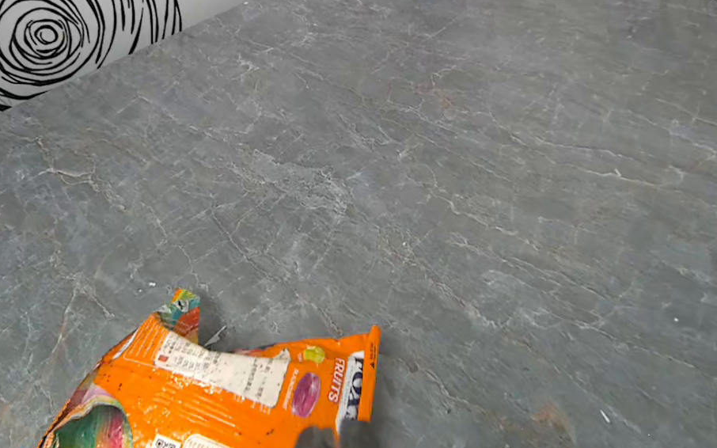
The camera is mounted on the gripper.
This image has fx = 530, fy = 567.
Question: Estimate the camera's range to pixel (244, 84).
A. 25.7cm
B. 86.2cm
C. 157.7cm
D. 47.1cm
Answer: D

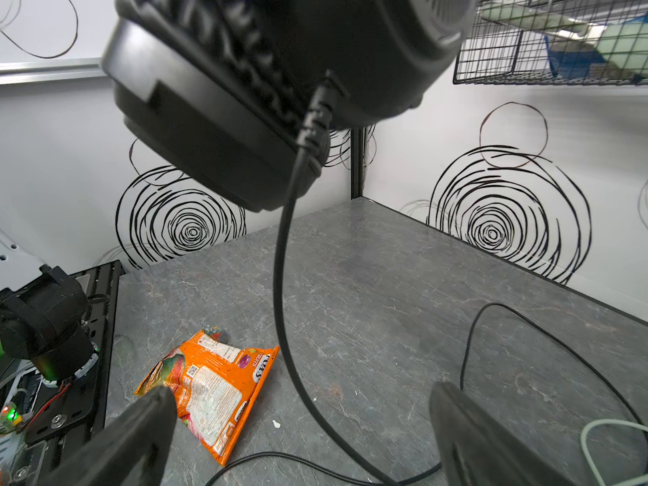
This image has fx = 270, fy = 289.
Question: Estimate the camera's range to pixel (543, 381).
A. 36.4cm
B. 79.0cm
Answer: A

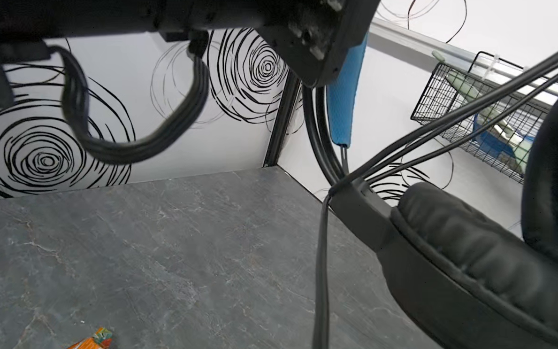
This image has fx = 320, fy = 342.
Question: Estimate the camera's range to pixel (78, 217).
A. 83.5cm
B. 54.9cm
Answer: B

